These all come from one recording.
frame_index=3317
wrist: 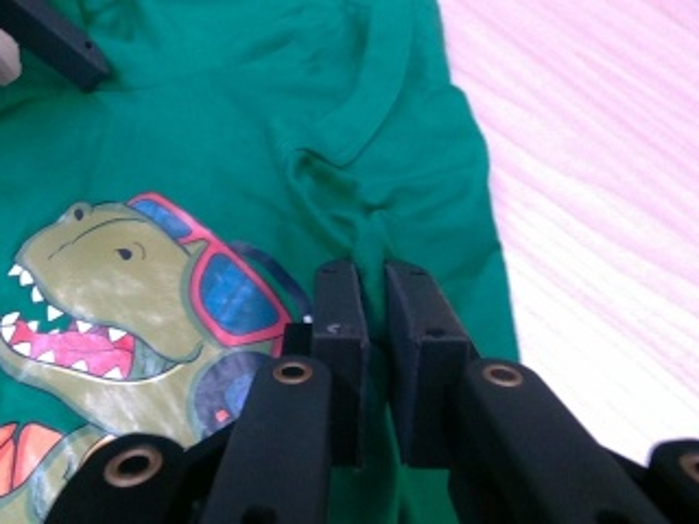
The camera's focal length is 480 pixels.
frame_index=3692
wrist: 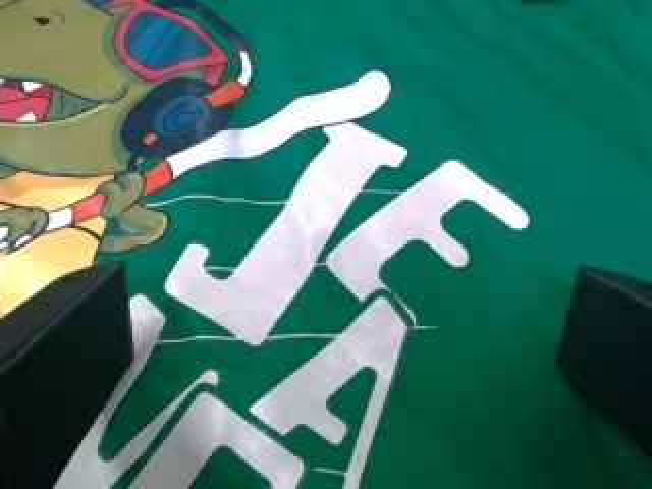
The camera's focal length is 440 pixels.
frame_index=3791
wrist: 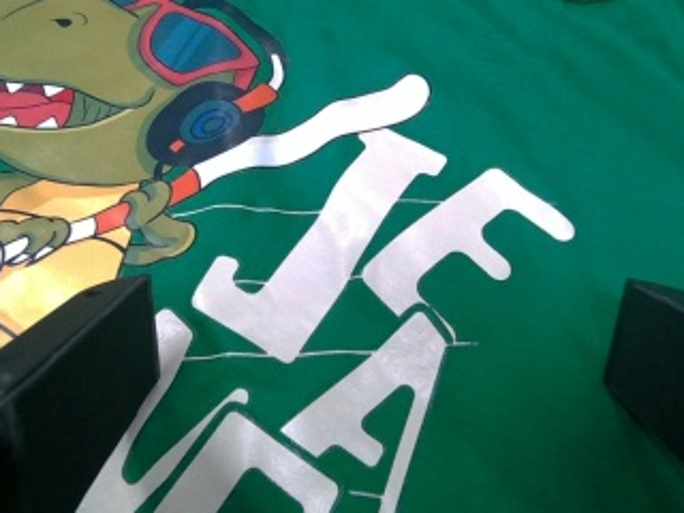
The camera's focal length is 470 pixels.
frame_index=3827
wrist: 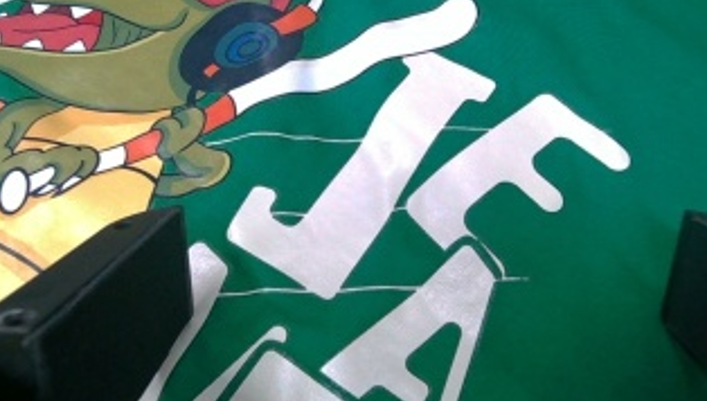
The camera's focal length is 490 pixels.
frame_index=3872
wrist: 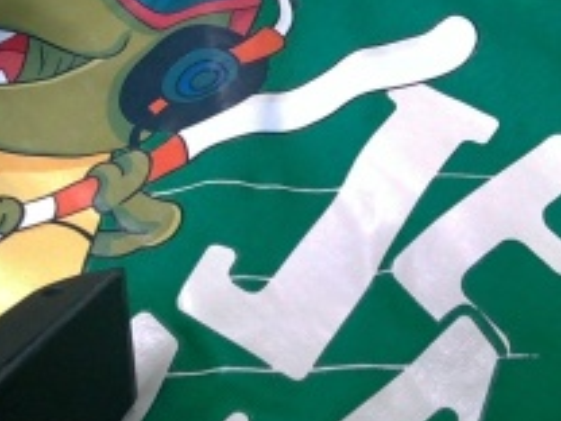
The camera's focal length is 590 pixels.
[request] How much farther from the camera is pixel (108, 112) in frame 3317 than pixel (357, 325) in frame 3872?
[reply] 9.2 cm
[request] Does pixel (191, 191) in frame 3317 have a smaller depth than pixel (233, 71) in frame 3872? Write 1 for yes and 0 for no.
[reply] 0
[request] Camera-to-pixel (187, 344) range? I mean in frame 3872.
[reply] 10.0 cm
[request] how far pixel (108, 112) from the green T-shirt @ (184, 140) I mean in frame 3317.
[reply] 3.6 cm
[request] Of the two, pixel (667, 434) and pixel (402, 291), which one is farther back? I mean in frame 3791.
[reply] pixel (402, 291)
